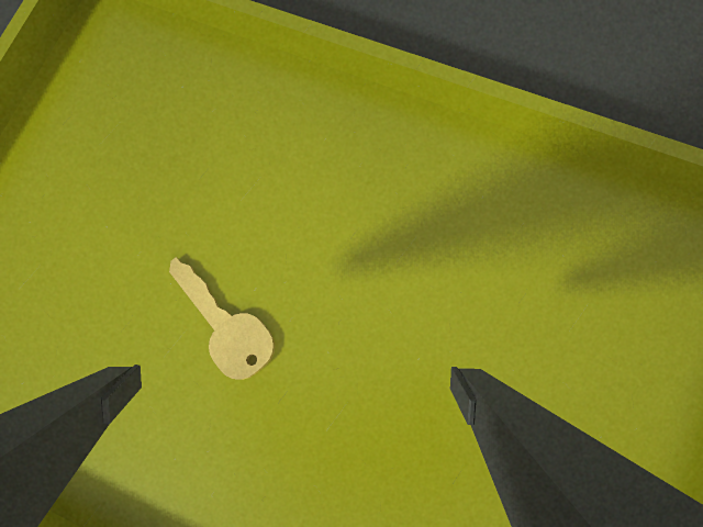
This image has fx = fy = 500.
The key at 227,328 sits 18cm from the camera.
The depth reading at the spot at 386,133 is 20cm.
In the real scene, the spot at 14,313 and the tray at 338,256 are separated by 13cm, point to point.
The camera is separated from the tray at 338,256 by 19cm.
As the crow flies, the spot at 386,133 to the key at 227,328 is 10cm.
